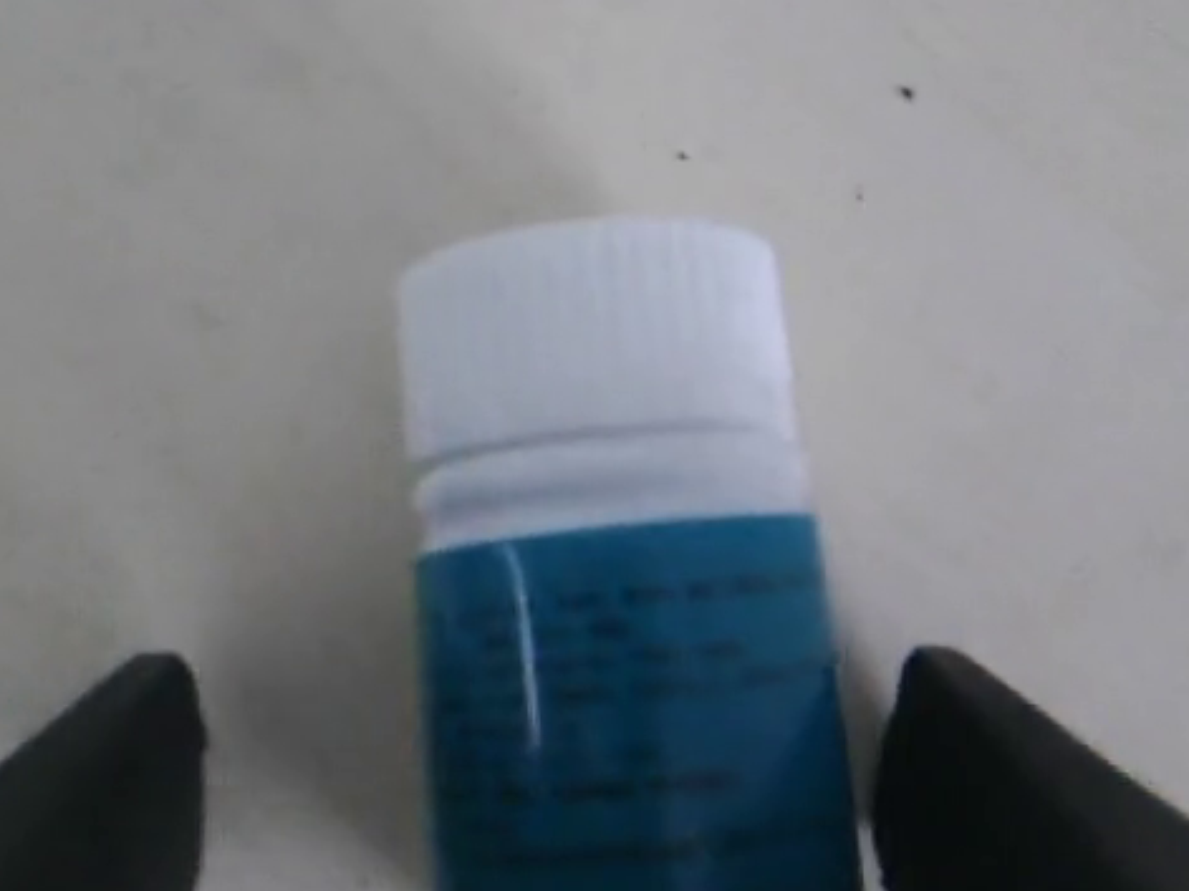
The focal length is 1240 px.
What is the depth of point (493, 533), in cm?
10.4
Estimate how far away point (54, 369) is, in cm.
14.1
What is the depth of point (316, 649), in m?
0.13
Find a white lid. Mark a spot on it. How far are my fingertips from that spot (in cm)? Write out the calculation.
Where the fingertips would meet: pixel (553, 741), depth ≈ 12.0 cm
White lid: pixel (571, 329), depth ≈ 10.6 cm
Forward = object depth - fingertip depth = 10.6 - 12.0 = -1.4 cm
Right of the fingertips ≈ 0.2 cm
Down from the fingertips ≈ -3.9 cm
Distance = √(forward² + right² + down²) = √((-1.4)² + 0.2² + (-3.9)²) = 4.1 cm
